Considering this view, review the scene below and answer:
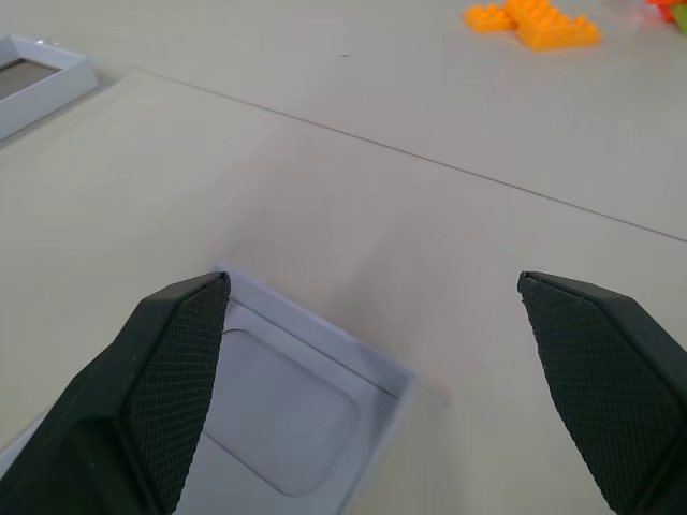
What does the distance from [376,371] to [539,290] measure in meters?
0.074

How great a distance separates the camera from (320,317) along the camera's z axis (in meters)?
0.170

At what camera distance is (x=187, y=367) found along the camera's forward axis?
7.6 cm

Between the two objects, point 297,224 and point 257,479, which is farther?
point 297,224

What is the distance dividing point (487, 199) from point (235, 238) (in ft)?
0.419

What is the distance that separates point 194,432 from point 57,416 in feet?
0.088

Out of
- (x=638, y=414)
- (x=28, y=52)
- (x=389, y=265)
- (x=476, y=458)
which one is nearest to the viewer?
(x=638, y=414)

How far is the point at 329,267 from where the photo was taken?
187 mm

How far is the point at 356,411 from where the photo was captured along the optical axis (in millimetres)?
145

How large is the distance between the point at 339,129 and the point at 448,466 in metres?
0.194

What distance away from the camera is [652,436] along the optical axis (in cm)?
6.0

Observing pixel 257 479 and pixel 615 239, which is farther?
pixel 615 239

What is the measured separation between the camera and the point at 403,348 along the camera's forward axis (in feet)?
0.524

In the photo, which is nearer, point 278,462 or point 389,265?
point 278,462

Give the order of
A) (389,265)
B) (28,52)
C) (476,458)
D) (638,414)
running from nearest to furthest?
(638,414) < (476,458) < (389,265) < (28,52)

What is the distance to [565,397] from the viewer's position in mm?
83

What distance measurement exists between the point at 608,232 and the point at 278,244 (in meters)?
0.156

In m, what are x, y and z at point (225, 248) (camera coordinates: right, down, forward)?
(-0.051, -0.004, 0.195)

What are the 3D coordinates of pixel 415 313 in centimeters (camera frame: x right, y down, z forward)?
(3.1, 2.3, 16.9)

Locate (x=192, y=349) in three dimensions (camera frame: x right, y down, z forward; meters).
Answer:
(-0.027, 0.017, 0.078)

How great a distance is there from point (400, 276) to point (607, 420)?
11.6 cm

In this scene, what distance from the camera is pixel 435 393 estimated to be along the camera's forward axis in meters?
0.147

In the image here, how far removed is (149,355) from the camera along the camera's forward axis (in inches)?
2.47
